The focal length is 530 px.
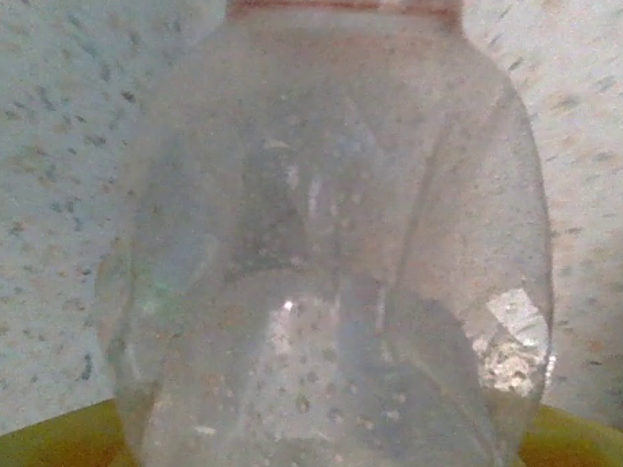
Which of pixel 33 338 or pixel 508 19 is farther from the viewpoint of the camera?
pixel 33 338

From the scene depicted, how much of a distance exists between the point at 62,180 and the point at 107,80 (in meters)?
0.027

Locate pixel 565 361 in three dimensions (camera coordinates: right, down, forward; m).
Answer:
(0.065, 0.032, 0.134)

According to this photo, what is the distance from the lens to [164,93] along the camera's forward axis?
0.381 ft

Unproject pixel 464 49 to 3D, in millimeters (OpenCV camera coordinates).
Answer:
(32, -38, 107)

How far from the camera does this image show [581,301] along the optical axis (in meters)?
0.130

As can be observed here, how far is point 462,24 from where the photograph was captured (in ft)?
0.363

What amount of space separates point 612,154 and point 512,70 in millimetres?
31

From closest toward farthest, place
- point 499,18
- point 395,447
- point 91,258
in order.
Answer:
1. point 395,447
2. point 499,18
3. point 91,258

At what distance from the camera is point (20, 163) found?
0.124m

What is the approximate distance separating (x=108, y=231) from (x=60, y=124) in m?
0.027

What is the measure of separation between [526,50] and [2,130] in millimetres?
121

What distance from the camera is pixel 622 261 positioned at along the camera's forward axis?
0.126 m

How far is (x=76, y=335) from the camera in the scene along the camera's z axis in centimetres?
13.8

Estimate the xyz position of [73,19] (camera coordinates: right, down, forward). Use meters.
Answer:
(-0.053, -0.047, 0.114)

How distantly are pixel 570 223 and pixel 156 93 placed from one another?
101 mm

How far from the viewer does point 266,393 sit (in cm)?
5.5

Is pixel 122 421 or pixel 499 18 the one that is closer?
pixel 122 421

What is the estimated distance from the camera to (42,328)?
0.138 meters

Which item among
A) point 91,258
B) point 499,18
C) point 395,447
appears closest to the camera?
point 395,447

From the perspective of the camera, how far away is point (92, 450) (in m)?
0.072

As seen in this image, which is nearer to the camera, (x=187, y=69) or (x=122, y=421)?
(x=122, y=421)

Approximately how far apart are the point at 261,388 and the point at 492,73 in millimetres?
85
